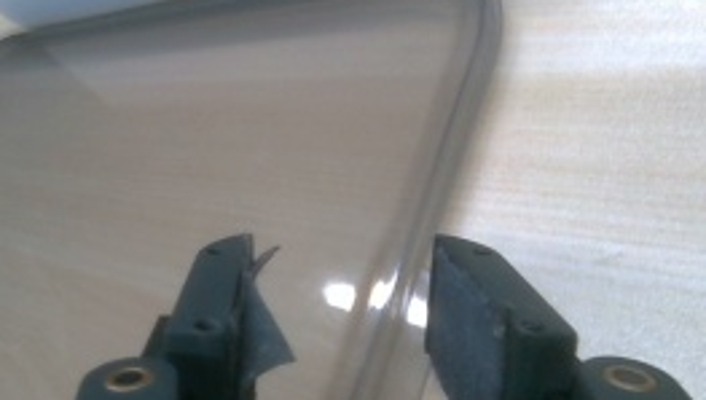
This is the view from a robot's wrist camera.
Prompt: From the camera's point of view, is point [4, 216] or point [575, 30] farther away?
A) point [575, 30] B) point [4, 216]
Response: B) point [4, 216]

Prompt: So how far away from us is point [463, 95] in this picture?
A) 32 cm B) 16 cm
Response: B) 16 cm

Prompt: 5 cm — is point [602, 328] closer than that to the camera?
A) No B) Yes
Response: A) No

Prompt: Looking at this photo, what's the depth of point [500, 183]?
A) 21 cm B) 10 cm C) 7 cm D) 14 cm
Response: D) 14 cm

